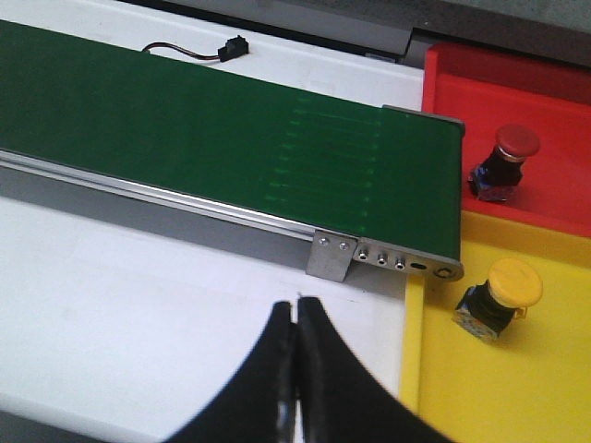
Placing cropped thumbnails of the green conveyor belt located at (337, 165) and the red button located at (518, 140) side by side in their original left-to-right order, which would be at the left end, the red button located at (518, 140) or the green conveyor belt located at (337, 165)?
The green conveyor belt.

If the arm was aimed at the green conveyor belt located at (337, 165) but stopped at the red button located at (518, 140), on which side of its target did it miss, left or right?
Right.

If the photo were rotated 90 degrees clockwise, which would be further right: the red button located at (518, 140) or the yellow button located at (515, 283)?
The red button.

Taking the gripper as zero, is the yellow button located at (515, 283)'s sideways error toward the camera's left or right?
Right.

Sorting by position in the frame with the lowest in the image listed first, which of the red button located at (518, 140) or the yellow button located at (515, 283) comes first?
The yellow button.

